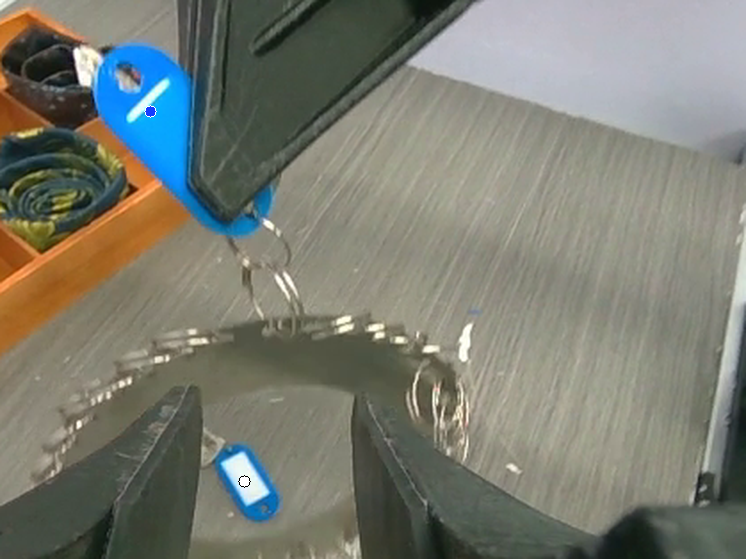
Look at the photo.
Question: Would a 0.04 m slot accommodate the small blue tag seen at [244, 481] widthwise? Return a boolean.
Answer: true

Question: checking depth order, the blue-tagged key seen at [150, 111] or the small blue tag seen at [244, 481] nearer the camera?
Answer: The blue-tagged key, by the look of it.

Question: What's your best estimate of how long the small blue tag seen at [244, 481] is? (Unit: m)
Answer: Looks like 0.05 m.

